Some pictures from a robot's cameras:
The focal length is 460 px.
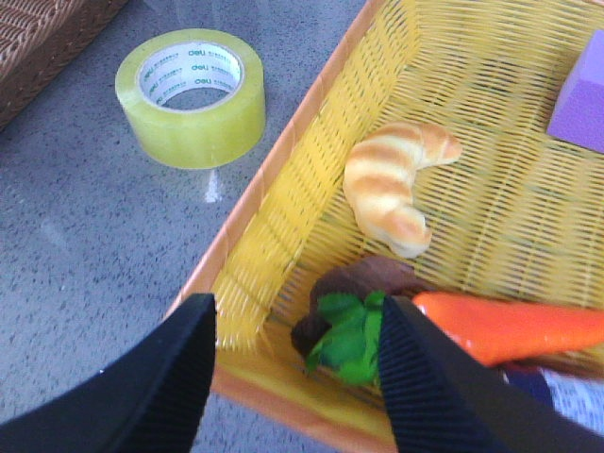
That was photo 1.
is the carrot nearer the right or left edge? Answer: Right
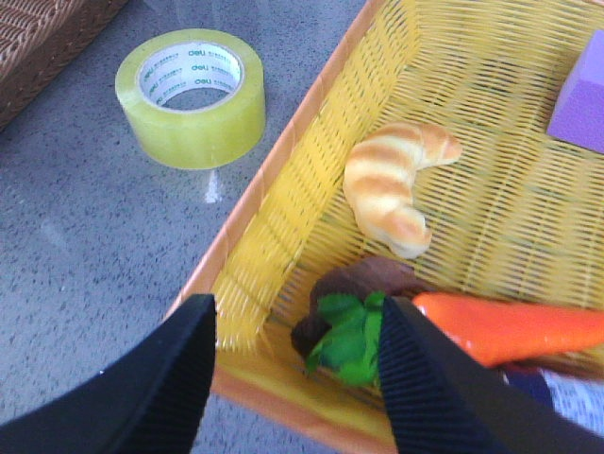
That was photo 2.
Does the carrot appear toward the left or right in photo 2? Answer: Right
